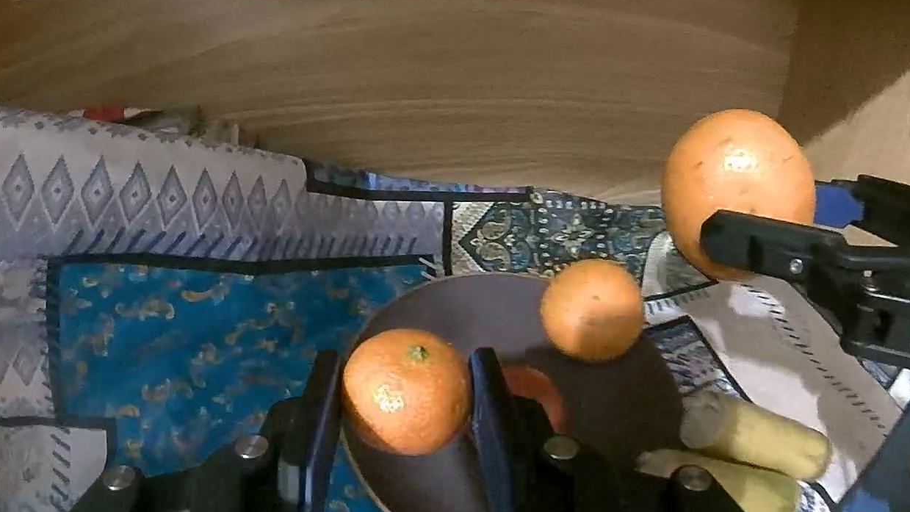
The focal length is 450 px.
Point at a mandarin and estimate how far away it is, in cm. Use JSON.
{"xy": [406, 392], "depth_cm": 9.8}
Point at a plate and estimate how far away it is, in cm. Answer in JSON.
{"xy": [452, 303], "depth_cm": 28.5}
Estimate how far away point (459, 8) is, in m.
0.27
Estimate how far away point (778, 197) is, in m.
0.12
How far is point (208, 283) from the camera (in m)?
0.21
